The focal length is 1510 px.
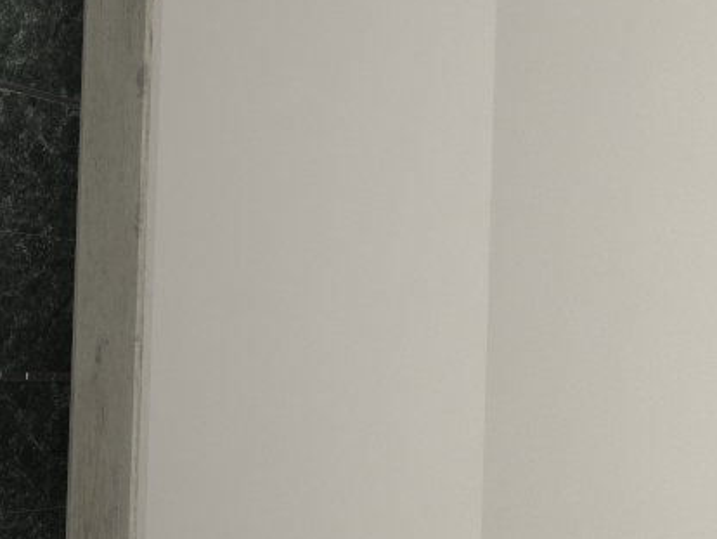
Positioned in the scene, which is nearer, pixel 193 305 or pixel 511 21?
pixel 511 21

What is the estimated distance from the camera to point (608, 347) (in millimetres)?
2551

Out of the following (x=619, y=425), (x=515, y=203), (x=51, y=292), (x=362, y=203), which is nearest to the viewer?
(x=619, y=425)

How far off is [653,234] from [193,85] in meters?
1.04

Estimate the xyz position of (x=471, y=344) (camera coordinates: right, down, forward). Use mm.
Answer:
(206, 134, 2735)

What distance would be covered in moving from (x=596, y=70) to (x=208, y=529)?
46.1 inches

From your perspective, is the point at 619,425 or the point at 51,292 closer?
the point at 619,425

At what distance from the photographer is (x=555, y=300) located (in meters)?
2.63

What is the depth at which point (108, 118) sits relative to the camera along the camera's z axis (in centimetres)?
320

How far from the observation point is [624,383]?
2525 millimetres

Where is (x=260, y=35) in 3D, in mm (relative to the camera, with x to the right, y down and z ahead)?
(-182, -451, 3016)

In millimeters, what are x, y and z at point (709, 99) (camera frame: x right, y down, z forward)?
(577, -281, 2455)

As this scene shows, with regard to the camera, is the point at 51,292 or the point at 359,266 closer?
the point at 359,266

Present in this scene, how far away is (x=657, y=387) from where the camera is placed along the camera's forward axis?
8.14 feet

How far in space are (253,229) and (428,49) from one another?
0.50m

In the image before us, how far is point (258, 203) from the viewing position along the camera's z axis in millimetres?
2992

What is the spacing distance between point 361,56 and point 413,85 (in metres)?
0.13

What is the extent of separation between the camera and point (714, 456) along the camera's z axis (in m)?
2.40

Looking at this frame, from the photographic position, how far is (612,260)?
256cm

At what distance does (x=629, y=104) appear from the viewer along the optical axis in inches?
101

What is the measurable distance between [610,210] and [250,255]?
2.52 feet

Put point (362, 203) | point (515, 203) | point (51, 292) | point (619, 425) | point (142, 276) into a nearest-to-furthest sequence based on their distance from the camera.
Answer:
point (619, 425) < point (515, 203) < point (362, 203) < point (142, 276) < point (51, 292)

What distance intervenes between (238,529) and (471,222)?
76cm
